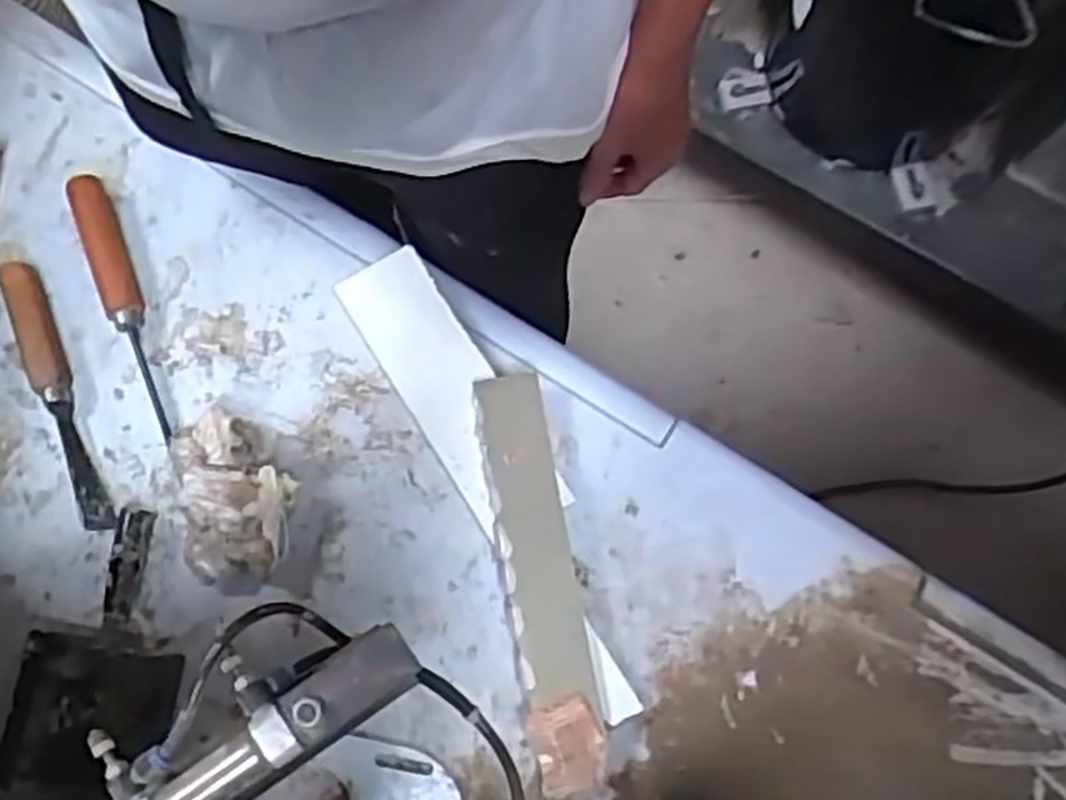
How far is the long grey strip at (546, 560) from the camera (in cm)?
70.3
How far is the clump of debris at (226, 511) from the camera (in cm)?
71.0
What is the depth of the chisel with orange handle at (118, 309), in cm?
75.9
